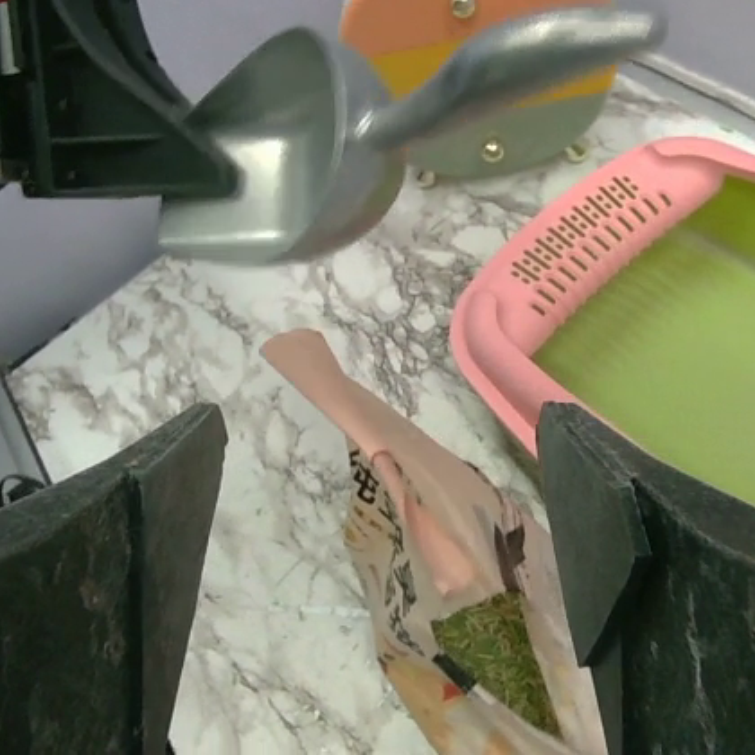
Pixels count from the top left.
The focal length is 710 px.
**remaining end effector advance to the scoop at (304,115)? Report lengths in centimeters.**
~15.5 centimeters

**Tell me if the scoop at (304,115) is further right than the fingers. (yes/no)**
no

